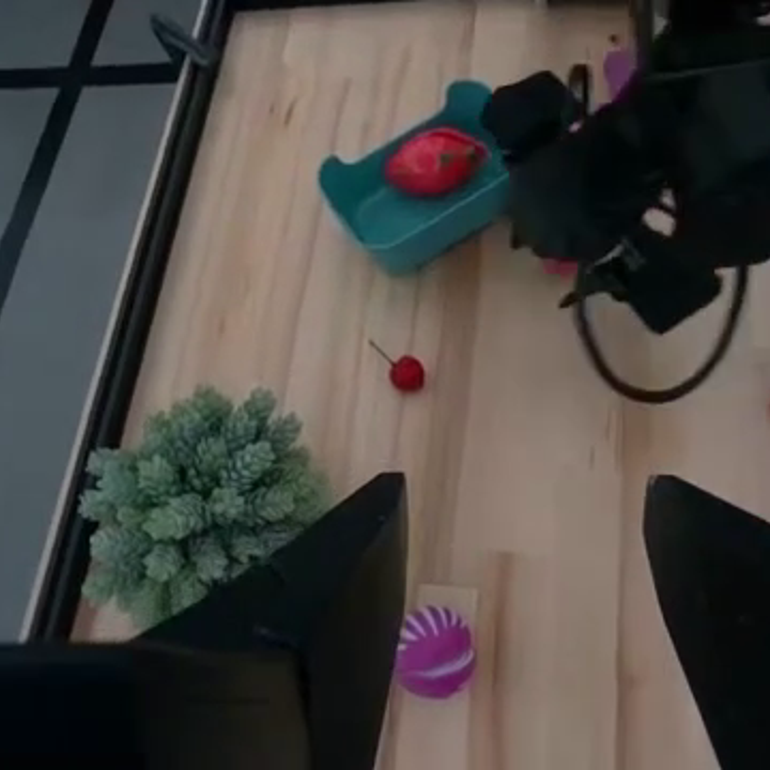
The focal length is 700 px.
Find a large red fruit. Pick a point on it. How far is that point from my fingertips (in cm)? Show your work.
Where the fingertips would meet: at (526, 512), depth ≈ 11.0 cm
Large red fruit: at (430, 159), depth ≈ 54.3 cm
Forward = object depth - fingertip depth = 54.3 - 11.0 = 43.3 cm
Right of the fingertips ≈ -3.5 cm
Down from the fingertips ≈ -20.1 cm
Straight-line distance = sqrt(forward^2 + right^2 + down^2) = sqrt(43.3^2 + (-3.5)^2 + (-20.1)^2) = 47.9 cm
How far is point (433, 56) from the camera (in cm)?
63.0
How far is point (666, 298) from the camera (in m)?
0.401
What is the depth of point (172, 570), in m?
0.369
